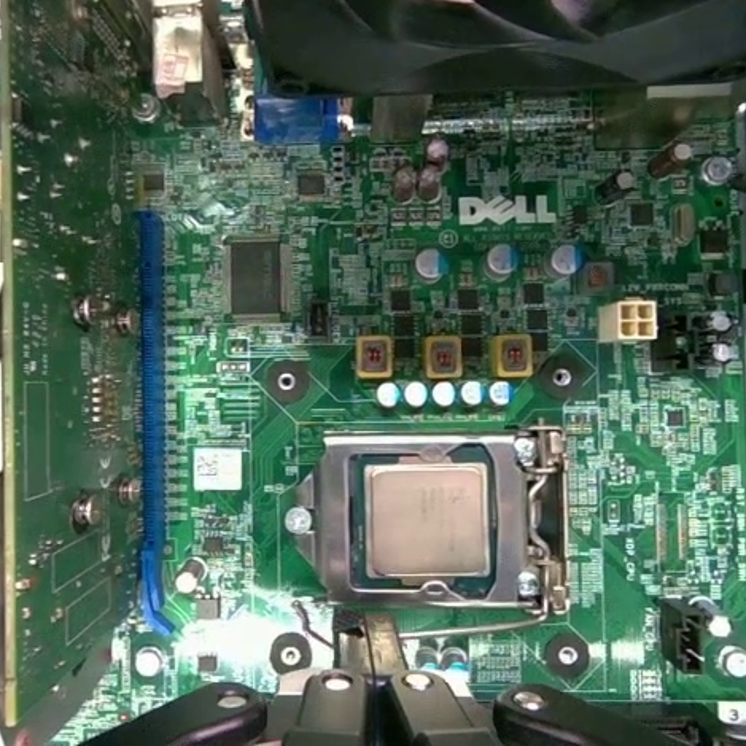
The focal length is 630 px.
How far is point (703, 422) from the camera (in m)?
0.170
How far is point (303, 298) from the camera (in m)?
0.176
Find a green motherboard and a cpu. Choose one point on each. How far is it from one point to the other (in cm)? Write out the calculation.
Green motherboard: pixel (605, 460), depth ≈ 17.1 cm
Cpu: pixel (427, 519), depth ≈ 16.6 cm
Gap in the image plane ≈ 5.2 cm
Depth gap = 17.1 - 16.6 = 0.5 cm
Straight-line distance = sqrt(gap in the image plane^2 + depth gap^2) = sqrt(5.2^2 + 0.5^2) = 5.2 cm
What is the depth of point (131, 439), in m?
0.156
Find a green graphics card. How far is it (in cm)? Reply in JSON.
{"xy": [66, 380], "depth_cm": 12.3}
